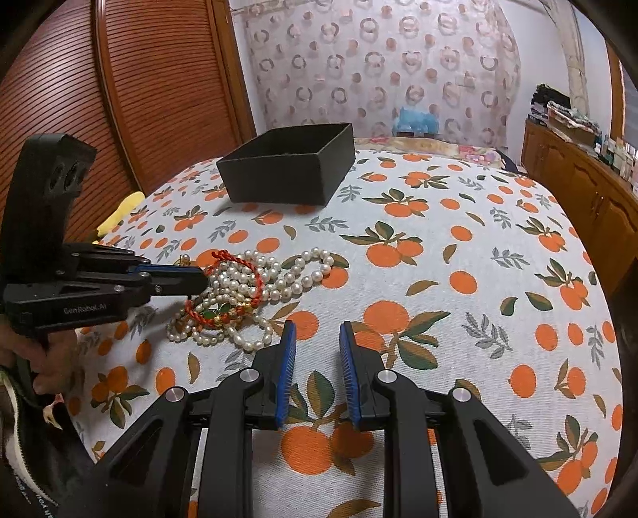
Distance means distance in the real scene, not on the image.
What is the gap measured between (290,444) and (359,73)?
7.305 ft

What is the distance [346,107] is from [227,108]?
1110mm

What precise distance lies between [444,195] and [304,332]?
0.672 feet

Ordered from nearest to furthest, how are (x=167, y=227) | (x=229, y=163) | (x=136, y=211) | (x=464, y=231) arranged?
(x=464, y=231) → (x=229, y=163) → (x=167, y=227) → (x=136, y=211)

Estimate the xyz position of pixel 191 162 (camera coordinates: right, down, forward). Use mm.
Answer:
(-613, -515, 998)

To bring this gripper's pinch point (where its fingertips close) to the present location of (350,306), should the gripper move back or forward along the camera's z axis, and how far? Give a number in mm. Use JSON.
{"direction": "forward", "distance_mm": 24}

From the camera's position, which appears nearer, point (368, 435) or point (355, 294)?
point (368, 435)

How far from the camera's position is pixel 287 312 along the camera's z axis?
158mm

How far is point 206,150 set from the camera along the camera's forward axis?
106.9 centimetres

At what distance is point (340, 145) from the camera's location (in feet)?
0.819

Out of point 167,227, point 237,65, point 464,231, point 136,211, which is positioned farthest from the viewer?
point 237,65

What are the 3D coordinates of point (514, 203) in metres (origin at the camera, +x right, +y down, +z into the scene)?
(0.225, -0.075, 0.207)

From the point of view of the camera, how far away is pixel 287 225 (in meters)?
0.228

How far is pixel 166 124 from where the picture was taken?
2.593ft

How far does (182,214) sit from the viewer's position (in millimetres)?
295

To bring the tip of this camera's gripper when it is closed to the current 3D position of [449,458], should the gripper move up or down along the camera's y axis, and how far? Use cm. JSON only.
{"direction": "down", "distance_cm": 2.0}

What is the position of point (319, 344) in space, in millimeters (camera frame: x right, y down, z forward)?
(1, 44, 138)

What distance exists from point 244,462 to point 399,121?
86.43 inches

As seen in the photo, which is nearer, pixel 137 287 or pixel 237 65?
pixel 137 287

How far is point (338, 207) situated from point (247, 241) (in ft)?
0.307

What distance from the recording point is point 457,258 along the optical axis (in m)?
0.166

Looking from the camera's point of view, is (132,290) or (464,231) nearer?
(132,290)

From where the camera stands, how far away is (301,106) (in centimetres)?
187.5

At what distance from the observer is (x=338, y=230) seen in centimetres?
21.0

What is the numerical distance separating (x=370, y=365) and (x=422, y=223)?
0.155m

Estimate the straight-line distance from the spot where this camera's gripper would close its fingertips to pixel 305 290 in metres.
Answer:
0.047

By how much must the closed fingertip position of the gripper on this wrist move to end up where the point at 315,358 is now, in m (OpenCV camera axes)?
(-0.002, 0.014, 0.003)
